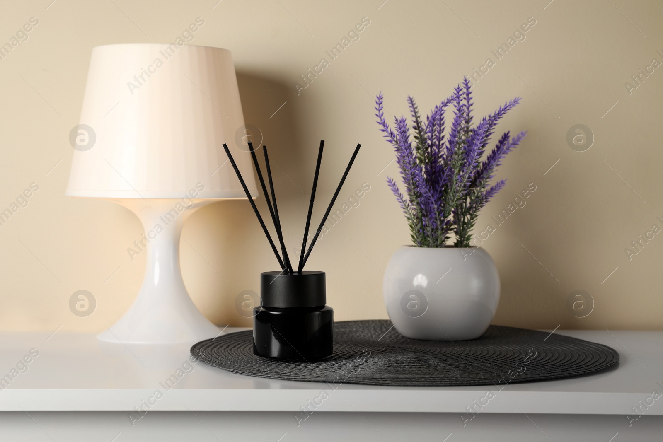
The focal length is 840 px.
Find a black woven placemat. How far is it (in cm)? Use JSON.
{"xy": [419, 356], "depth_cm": 73.3}
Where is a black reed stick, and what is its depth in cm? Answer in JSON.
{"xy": [310, 207], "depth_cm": 76.3}
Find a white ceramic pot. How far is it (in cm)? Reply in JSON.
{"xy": [441, 291], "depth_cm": 79.9}
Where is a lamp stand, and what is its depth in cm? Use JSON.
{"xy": [161, 280], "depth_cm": 85.1}
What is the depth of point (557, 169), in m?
0.936
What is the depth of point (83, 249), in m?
0.944
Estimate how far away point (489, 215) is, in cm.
93.8
